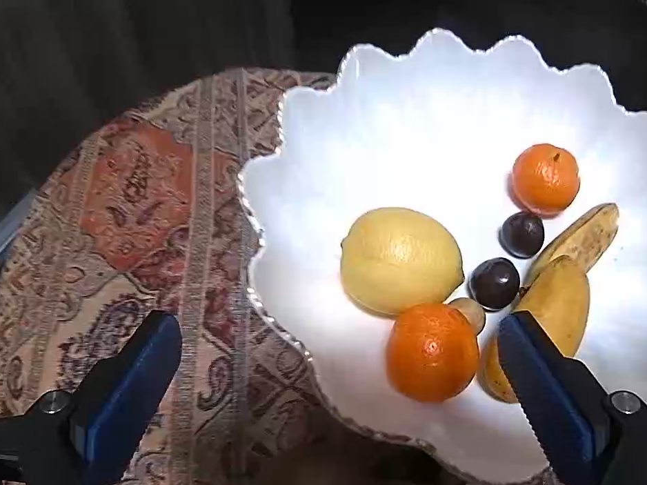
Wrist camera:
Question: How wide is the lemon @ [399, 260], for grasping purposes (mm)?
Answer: About 60 mm

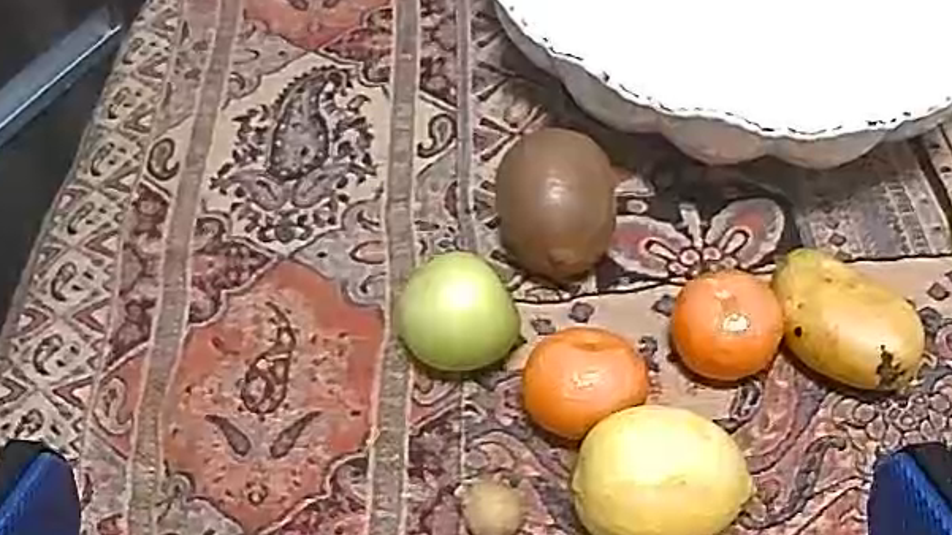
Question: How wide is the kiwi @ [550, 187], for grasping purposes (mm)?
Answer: About 49 mm

